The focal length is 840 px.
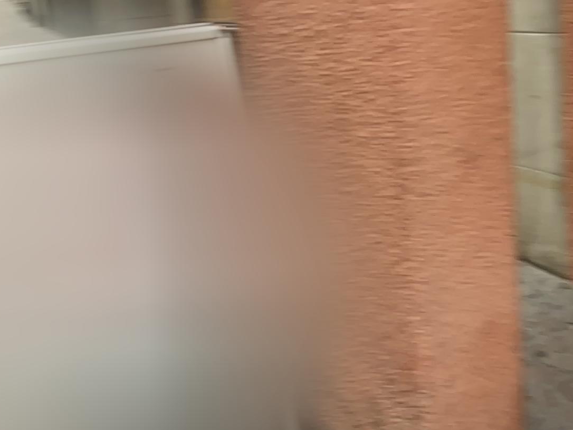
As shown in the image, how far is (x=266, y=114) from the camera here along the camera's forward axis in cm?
201

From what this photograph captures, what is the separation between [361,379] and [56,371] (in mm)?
717

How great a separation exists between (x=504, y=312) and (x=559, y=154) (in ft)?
3.60

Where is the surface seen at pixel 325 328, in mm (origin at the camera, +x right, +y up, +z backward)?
(94, -265, -1995)

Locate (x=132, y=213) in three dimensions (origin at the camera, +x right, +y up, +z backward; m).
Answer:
(-0.38, 0.00, -2.08)

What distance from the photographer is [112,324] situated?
2068 mm

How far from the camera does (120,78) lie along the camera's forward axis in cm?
206

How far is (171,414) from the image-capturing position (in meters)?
2.49

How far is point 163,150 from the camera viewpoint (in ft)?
6.89

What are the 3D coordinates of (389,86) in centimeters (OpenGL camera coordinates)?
(20, 25, -164)

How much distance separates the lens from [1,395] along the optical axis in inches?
106

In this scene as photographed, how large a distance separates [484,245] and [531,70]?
48.3 inches

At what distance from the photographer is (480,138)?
177 cm

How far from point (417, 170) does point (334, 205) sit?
0.23 m

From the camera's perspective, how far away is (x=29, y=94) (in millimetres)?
1984

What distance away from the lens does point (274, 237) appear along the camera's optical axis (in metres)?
2.14
